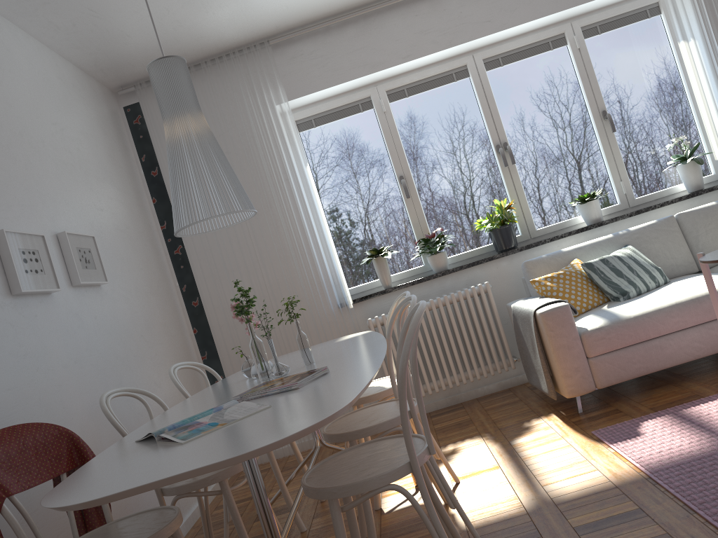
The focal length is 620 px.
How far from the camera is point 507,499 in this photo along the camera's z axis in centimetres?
255

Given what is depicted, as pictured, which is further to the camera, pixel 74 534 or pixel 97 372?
pixel 97 372

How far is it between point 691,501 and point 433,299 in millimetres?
2545

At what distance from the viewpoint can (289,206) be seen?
444 cm

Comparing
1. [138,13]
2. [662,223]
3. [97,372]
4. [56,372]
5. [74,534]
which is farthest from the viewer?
[662,223]

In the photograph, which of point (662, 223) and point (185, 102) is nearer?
point (185, 102)

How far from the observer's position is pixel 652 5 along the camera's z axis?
462 centimetres

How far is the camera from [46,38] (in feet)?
11.7

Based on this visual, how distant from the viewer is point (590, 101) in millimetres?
4624

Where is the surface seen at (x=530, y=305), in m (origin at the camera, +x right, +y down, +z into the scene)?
(0.99, 0.15, 3.60)

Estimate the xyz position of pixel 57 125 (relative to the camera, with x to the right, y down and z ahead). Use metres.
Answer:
(-1.68, -0.86, 3.46)

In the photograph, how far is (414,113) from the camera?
4.72 meters

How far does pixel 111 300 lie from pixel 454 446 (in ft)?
6.80

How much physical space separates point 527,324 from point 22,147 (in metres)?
2.83

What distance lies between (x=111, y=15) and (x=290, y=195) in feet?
5.13

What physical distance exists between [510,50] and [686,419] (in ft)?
9.95

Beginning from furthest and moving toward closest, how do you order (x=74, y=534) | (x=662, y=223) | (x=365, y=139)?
(x=365, y=139)
(x=662, y=223)
(x=74, y=534)

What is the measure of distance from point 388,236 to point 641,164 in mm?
1965

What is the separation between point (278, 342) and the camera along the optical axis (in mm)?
4460

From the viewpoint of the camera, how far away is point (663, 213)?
4.39 meters

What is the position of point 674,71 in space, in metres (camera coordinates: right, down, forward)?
(2.35, -1.56, 4.64)

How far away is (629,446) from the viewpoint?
2.67 meters

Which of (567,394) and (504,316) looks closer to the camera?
(567,394)
